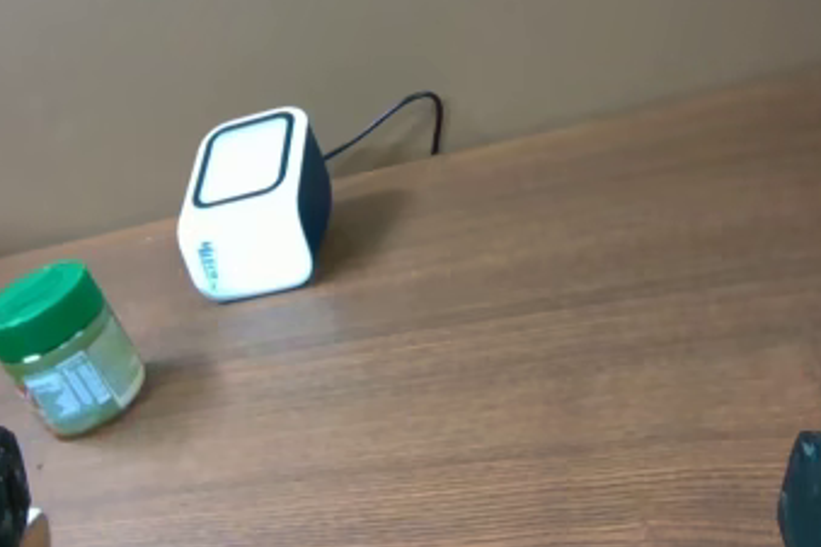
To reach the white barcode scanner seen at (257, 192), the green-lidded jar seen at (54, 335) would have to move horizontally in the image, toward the right.
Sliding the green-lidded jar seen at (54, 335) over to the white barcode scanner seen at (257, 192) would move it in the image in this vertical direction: up.
